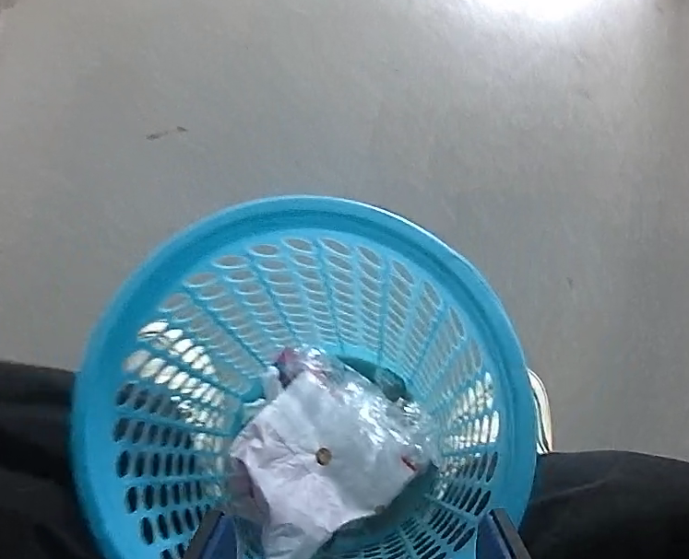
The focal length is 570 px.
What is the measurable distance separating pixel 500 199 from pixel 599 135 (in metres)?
0.167

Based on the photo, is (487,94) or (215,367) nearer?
(215,367)

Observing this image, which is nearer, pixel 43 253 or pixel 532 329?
pixel 532 329

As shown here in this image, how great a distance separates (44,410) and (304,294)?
207 millimetres

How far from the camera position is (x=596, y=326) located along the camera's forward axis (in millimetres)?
558

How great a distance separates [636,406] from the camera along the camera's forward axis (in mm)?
526

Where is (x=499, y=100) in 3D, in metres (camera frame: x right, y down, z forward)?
(0.185, -0.225, 0.654)

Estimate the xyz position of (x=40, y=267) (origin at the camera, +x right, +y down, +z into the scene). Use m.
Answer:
(-0.380, -0.030, 0.640)

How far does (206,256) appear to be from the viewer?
34.7cm

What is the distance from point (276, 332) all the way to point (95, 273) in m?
0.288

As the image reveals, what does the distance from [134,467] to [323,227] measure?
19.6 cm

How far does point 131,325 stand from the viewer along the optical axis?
33.7cm

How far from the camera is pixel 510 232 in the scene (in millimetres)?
598

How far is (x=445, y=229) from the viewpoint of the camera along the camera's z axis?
23.76 inches

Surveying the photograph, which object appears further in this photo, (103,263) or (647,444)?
(103,263)

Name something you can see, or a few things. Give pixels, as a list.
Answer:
- crumpled white-and-clear plastic wrapper (318, 470)

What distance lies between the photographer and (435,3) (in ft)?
2.345

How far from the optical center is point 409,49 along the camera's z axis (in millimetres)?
689
